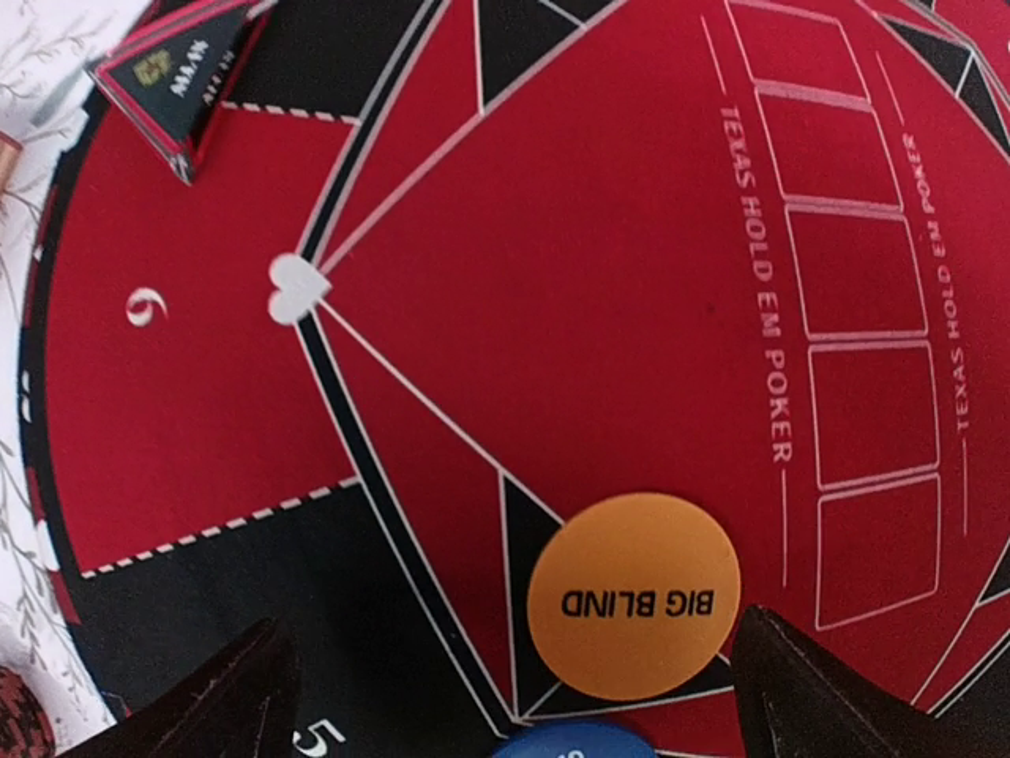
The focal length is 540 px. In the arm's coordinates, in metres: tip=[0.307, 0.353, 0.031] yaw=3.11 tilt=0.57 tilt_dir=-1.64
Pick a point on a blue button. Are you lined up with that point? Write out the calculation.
Blue button: pixel (573, 738)
Going straight down, the gripper lands at: (513, 625)
Offset right in the picture ≈ 0.014 m
Offset up in the picture ≈ -0.029 m
Picture right, in the arm's axes = (cos(yaw), sin(yaw)) = (cos(3.11), sin(3.11)) = (-1.000, 0.032)
Picture up, in the arm's axes = (-sin(yaw), cos(yaw)) = (-0.032, -1.000)
Move = offset right · picture right + offset up · picture up = 0.014 · (-1.000, 0.032) + (-0.029) · (-0.032, -1.000) = (-0.013, 0.029) m
Target = tip + move = (0.307, 0.353) + (-0.013, 0.029) = (0.294, 0.382) m
Distance to move = √((-0.013)² + 0.029²) = 0.032 m
Lined up (within 0.02 m)? 0.032 ≥ 0.02, so no
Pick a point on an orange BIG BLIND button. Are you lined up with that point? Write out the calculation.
Orange BIG BLIND button: pixel (633, 600)
Going straight down, the gripper lands at: (513, 625)
Offset right in the picture ≈ 0.027 m
Offset up in the picture ≈ 0.006 m
Picture right, in the arm's axes = (cos(yaw), sin(yaw)) = (cos(3.11), sin(3.11)) = (-1.000, 0.032)
Picture up, in the arm's axes = (-sin(yaw), cos(yaw)) = (-0.032, -1.000)
Move = offset right · picture right + offset up · picture up = 0.027 · (-1.000, 0.032) + 0.006 · (-0.032, -1.000) = (-0.027, -0.005) m
Target = tip + move = (0.307, 0.353) + (-0.027, -0.005) = (0.280, 0.348) m
Distance to move = √((-0.027)² + (-0.005)²) = 0.027 m
Lined up (within 0.02 m)? 0.027 ≥ 0.02, so no
